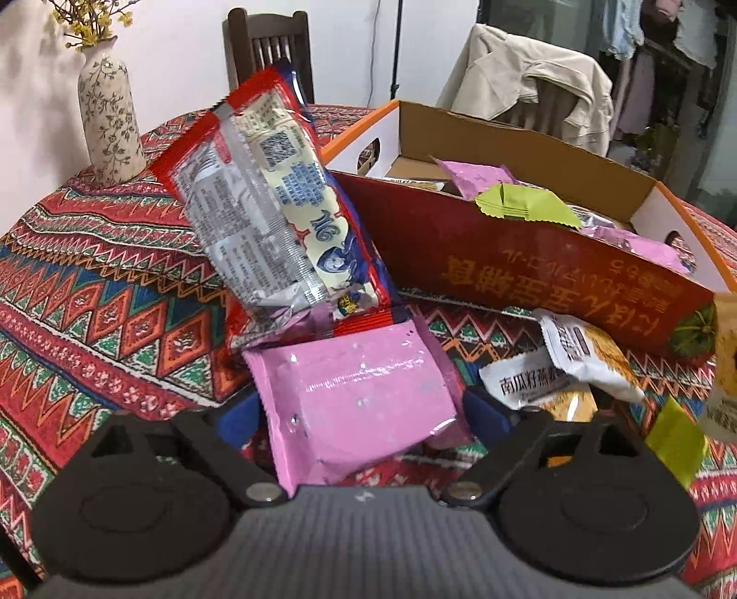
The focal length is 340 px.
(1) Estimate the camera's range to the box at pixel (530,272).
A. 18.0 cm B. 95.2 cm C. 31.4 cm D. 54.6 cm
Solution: A. 18.0 cm
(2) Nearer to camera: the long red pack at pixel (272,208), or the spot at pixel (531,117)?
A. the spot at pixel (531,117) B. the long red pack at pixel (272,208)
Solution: B. the long red pack at pixel (272,208)
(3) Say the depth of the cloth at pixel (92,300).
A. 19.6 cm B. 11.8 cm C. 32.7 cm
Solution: A. 19.6 cm
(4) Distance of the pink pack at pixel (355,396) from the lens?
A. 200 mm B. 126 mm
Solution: B. 126 mm
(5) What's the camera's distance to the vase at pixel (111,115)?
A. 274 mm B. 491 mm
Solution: A. 274 mm
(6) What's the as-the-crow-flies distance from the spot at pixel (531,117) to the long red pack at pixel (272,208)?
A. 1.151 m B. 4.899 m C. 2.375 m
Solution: A. 1.151 m
